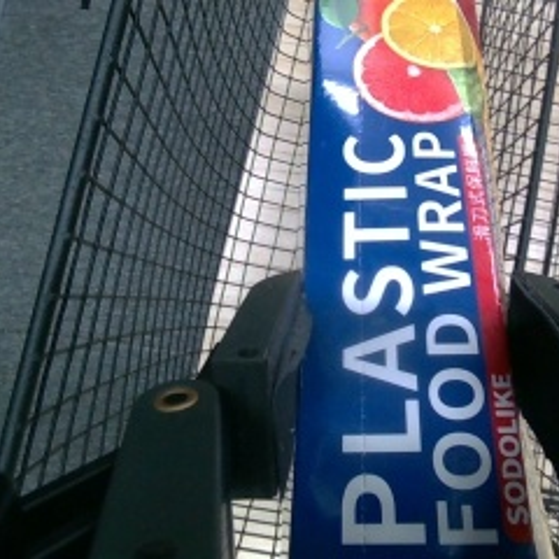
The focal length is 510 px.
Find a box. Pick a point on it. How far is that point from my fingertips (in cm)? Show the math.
Where the fingertips would meet: pixel (399, 313), depth ≈ 11.4 cm
Box: pixel (408, 455), depth ≈ 8.7 cm
Forward = object depth − fingertip depth = 8.7 − 11.4 = -2.7 cm
Right of the fingertips ≈ -0.1 cm
Down from the fingertips ≈ 2.3 cm
Total distance = √(forward² + right² + down²) = √((-2.7)² + (-0.1)² + 2.3²) = 3.5 cm
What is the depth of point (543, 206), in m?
0.354
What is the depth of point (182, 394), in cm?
7.2
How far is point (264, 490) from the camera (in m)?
0.077
